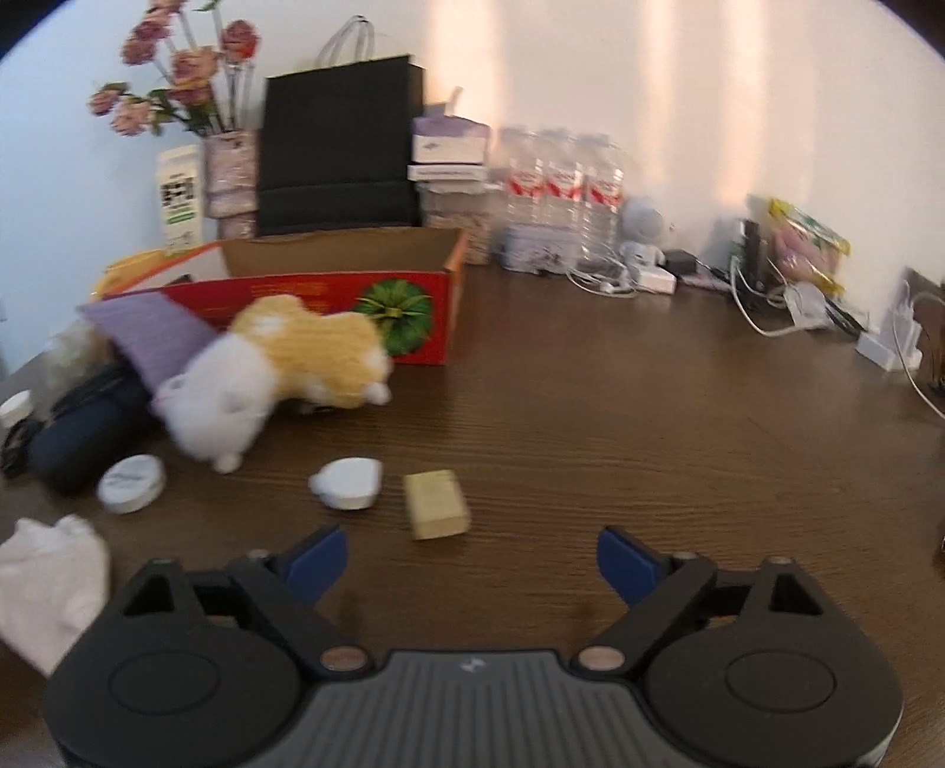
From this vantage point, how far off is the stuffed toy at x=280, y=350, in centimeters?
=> approximately 22.6 cm
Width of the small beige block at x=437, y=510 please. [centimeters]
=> approximately 2.5 cm
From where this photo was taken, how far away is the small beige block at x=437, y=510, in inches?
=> approximately 7.3 in
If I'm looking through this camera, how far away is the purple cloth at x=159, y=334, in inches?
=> approximately 9.2 in
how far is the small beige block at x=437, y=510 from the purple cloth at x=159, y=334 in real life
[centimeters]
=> approximately 22.3 cm
